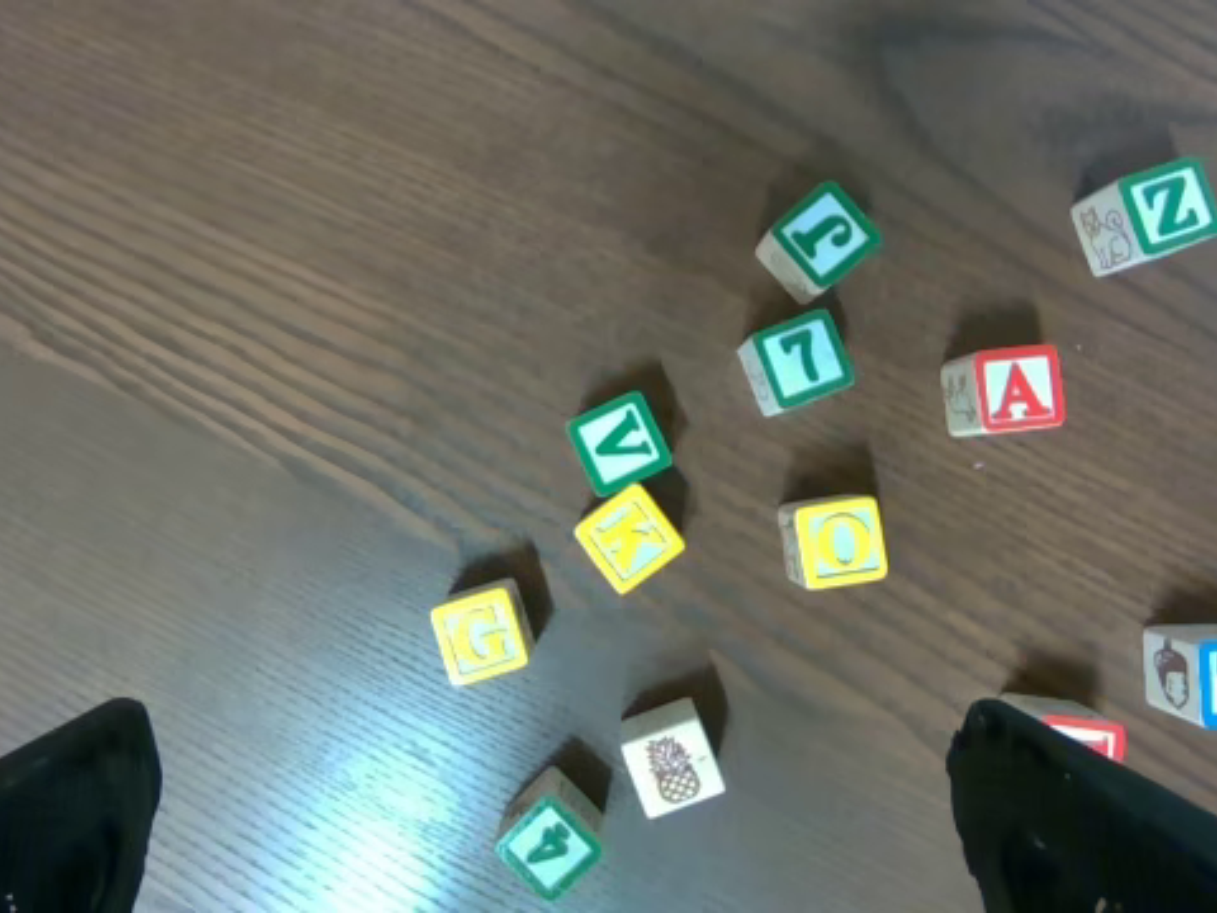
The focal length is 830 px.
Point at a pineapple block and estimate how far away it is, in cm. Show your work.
Location: (668, 749)
Edge pixels: (651, 710), (687, 805)
Size in the image = √((687 - 651)² + (805 - 710)²) = 102 px
Real size ≈ 3.5 cm
Distance = focal length × real size / size in the image = 830 × 3.5 / 102 = 28.5 cm
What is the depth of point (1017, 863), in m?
0.079
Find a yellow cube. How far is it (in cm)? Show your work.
Location: (632, 543)
Edge pixels: (594, 564), (661, 513)
Size in the image = √((661 - 594)² + (564 - 513)²) = 84 px
Real size ≈ 3.0 cm
Distance = focal length × real size / size in the image = 830 × 3.0 / 84 = 29.6 cm
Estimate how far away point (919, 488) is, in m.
0.323
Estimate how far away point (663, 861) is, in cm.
32.6
